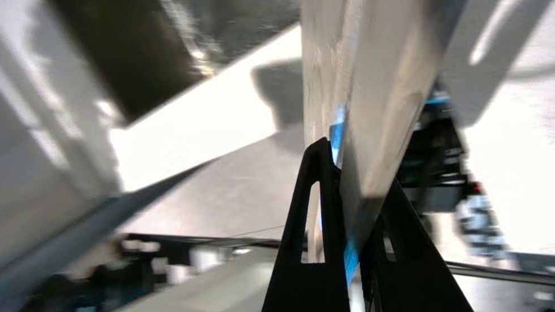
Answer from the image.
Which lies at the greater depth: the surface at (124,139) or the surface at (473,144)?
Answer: the surface at (124,139)
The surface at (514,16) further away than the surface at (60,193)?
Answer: no
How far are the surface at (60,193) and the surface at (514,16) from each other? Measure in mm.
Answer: about 761 mm
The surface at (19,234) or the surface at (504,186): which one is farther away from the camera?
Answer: the surface at (19,234)
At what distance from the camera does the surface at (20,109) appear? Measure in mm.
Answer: about 683 mm
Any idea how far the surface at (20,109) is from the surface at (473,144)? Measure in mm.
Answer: about 739 mm
